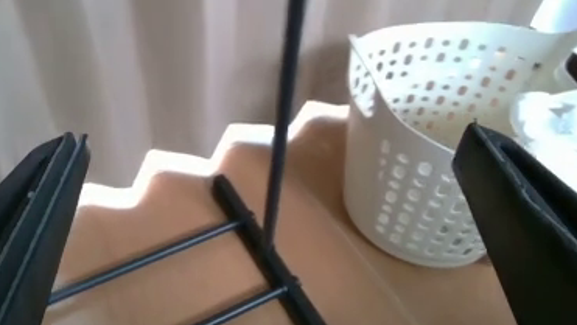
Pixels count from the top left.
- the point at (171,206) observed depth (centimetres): 104
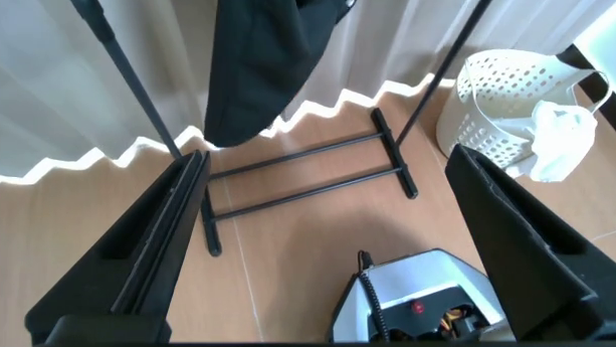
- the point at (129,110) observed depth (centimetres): 109
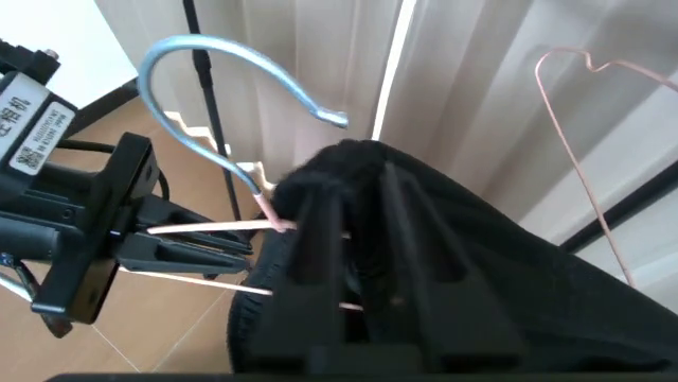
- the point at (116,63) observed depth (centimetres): 162
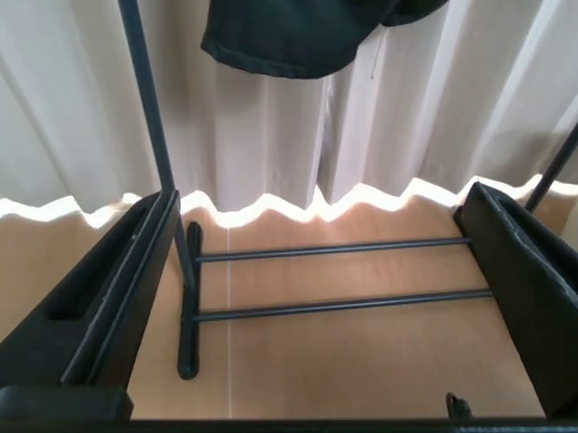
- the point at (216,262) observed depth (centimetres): 101
